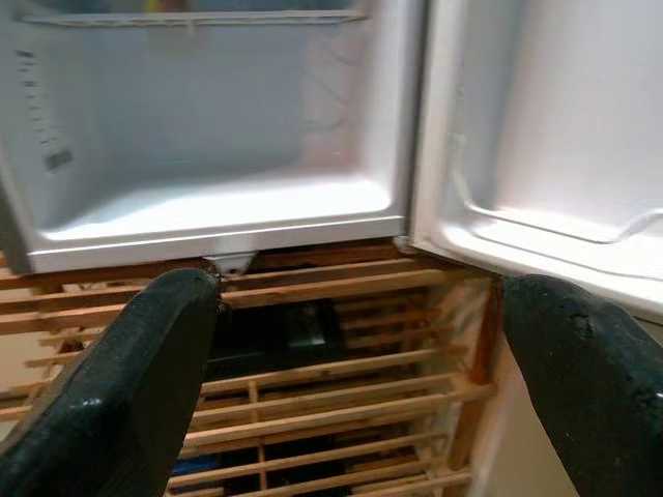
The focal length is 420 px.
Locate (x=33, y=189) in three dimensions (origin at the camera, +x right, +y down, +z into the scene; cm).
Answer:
(-27.8, -4.8, 39.4)

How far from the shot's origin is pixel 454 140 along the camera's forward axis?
303 mm

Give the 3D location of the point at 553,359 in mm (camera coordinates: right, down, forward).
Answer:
(43, 23, 79)

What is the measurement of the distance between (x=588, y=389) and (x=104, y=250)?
1.402 ft

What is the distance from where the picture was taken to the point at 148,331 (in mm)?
66

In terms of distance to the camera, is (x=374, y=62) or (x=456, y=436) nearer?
(x=374, y=62)

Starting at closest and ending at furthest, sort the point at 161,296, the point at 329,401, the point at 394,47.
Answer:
the point at 161,296, the point at 394,47, the point at 329,401

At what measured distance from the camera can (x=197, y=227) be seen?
0.423 m

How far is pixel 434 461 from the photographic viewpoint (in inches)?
25.76

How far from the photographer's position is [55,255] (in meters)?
0.399

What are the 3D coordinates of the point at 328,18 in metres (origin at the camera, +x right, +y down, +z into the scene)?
(-0.001, -0.270, 0.508)

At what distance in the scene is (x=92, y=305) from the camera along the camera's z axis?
0.390 m

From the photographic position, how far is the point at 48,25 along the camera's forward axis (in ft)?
1.383

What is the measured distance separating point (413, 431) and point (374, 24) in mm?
615

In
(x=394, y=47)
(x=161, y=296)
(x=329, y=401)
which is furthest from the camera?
(x=329, y=401)

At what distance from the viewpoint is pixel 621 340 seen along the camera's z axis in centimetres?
6.5

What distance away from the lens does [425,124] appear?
1.216 ft

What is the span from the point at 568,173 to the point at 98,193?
482 millimetres

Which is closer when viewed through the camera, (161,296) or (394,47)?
(161,296)

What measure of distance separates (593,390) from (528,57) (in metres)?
0.292

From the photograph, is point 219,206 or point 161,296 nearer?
point 161,296

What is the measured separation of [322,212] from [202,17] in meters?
0.258

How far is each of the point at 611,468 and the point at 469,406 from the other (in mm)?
544
